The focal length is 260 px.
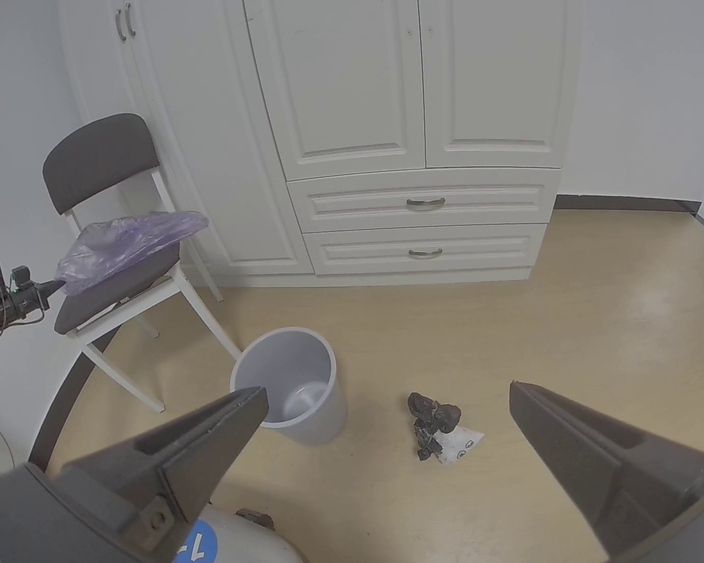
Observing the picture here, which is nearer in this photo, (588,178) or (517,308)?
(517,308)

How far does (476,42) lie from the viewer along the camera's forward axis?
1.320 feet

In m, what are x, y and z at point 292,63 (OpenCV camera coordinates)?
(-0.156, -0.508, 0.502)

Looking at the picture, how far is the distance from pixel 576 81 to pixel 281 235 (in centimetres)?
97.2

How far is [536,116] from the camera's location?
483 mm

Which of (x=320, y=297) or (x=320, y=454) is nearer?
(x=320, y=454)

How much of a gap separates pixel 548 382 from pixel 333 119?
0.908m

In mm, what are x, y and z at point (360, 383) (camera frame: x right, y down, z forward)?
(20, 288, 725)

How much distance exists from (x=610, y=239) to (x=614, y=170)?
417 millimetres

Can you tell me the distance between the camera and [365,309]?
0.920 metres

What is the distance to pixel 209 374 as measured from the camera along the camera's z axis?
2.698 ft

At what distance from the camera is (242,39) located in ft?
1.524

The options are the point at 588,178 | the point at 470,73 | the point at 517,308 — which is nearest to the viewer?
the point at 470,73

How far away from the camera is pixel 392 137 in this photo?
23.64 inches

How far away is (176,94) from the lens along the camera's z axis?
571 millimetres

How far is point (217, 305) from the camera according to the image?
1071 millimetres

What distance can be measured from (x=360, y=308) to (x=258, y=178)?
542mm

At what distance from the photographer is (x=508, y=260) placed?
0.804m

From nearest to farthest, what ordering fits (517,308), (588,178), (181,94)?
(181,94) < (517,308) < (588,178)

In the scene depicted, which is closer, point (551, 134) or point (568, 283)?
point (551, 134)

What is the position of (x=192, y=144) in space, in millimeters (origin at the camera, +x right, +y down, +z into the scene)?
(-494, -401, 677)

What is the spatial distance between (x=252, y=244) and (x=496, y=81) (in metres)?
0.899

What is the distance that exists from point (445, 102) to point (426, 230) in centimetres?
37.4
